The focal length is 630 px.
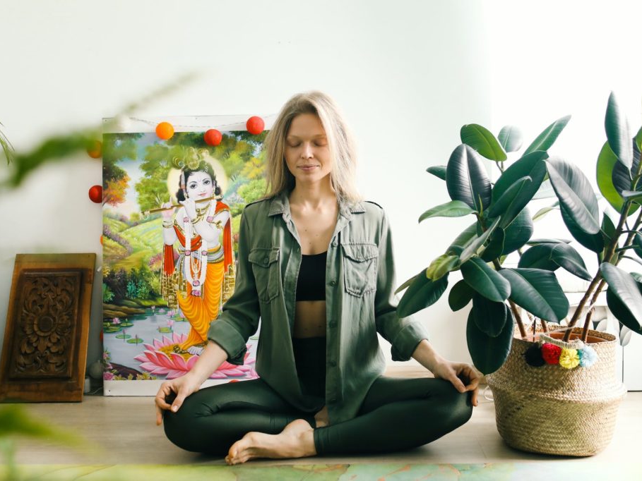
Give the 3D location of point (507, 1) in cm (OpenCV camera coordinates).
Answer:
(77, -99, 256)

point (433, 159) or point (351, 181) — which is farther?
point (433, 159)

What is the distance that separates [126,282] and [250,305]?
90cm

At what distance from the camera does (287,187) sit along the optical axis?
2.09 meters

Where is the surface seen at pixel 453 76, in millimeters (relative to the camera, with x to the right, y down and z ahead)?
(561, -694, 2639)

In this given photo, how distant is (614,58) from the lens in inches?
99.3

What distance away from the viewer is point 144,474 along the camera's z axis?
284 millimetres

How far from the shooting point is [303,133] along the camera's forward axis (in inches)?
75.2

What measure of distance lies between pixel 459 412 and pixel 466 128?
2.82ft

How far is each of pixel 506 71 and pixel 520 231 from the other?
105cm

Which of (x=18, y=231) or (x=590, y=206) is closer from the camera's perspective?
(x=590, y=206)

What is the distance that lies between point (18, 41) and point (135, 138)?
0.65m

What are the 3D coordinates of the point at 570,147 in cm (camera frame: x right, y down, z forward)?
(103, -38, 256)

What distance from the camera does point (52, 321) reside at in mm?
2643

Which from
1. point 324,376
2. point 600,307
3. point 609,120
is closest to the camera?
point 609,120

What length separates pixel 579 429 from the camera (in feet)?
5.88

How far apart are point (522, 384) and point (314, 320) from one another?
0.65 metres

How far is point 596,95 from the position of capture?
2.54m

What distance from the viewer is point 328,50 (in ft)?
8.73

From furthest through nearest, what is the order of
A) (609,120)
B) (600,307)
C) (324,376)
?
(600,307) > (324,376) > (609,120)

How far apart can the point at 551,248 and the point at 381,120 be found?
3.57ft

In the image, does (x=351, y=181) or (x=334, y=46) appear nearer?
(x=351, y=181)

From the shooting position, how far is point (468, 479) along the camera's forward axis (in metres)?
1.69
